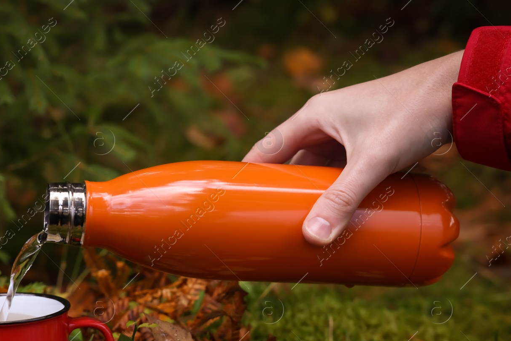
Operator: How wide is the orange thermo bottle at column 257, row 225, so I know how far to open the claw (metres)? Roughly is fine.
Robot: 0.07 m, roughly.
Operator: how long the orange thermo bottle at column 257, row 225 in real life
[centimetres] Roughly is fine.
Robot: About 27 cm, I think.
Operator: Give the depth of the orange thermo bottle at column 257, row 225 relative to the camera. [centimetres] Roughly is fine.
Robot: 52 cm from the camera.
